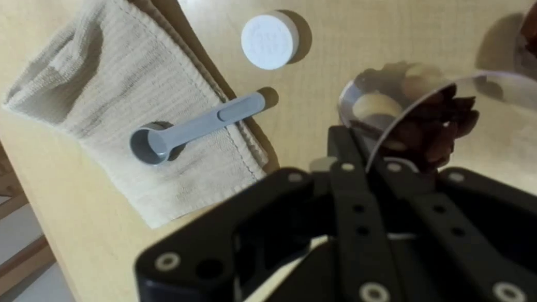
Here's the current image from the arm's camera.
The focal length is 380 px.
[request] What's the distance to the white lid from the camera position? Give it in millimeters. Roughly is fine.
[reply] 294 millimeters
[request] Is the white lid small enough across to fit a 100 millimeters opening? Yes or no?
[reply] yes
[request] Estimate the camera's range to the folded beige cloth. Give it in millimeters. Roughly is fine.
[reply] 359 millimeters
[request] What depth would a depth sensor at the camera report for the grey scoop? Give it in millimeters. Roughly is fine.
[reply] 343 millimeters
